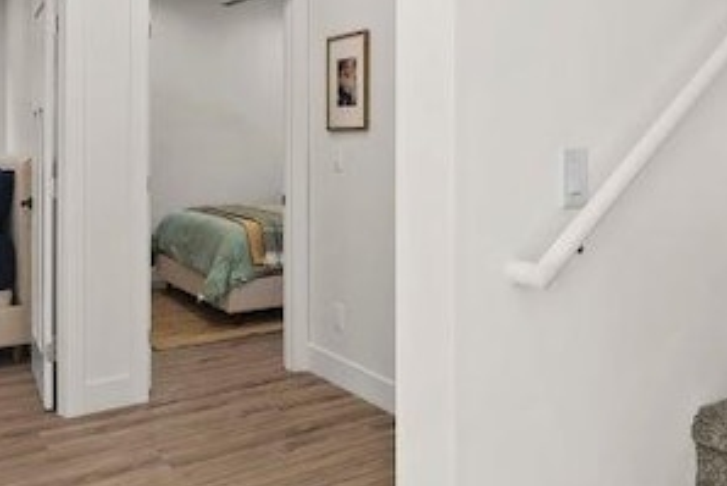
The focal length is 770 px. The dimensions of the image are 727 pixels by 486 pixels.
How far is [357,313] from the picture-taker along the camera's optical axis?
393cm

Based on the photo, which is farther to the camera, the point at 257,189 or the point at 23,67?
the point at 257,189

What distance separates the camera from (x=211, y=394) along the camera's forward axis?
13.0ft

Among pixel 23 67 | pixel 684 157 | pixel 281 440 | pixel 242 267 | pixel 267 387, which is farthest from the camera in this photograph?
pixel 23 67

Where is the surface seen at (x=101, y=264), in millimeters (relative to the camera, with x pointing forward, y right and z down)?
(3735, -1199, 83)

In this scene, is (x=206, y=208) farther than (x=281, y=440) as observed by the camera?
Yes

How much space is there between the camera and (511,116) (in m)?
1.41

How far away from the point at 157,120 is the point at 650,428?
591 cm

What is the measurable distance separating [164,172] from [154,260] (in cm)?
88

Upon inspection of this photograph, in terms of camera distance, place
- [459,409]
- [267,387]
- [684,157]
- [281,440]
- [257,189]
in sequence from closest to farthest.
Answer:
1. [459,409]
2. [684,157]
3. [281,440]
4. [267,387]
5. [257,189]

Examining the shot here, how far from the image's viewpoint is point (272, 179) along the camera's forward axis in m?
7.48

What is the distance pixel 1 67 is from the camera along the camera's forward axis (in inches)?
264

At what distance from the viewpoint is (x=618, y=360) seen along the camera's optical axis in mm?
1617

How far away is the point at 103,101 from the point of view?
3633mm

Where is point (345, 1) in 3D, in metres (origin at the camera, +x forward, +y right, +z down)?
(3.81, -0.09, -1.23)

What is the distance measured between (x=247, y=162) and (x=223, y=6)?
1465mm

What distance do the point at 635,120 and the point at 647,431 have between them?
678 mm

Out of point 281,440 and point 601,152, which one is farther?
point 281,440

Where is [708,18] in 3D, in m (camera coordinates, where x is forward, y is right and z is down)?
(1.71, 0.83, -0.54)

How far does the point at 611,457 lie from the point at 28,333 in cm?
379

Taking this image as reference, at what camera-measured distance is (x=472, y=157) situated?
1.37m

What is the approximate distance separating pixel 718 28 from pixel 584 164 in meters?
0.58

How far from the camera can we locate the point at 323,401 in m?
3.83
